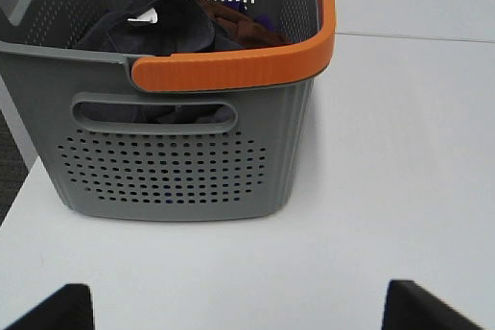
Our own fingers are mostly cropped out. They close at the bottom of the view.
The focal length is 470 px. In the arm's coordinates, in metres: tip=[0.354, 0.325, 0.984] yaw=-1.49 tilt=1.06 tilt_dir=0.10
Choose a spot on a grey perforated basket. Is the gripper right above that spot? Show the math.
Grey perforated basket: pixel (173, 165)
Going straight down, the gripper lands: below the picture
Gap right in the picture ≈ -0.053 m
Gap up in the picture ≈ 0.213 m
Picture right, in the arm's axes = (cos(yaw), sin(yaw)) = (cos(-1.49), sin(-1.49)) = (0.081, -0.997)
Picture up, in the arm's axes = (-sin(yaw), cos(yaw)) = (0.997, 0.081)
Move = gap right · picture right + gap up · picture up = -0.053 · (0.081, -0.997) + 0.213 · (0.997, 0.081) = (0.208, 0.070) m
Target = tip + move = (0.354, 0.325) + (0.208, 0.070) = (0.562, 0.395) m
Length of the move = √(0.208² + 0.070²) = 0.219 m
Lined up (within 0.02 m)? 0.219 ≥ 0.02, so no
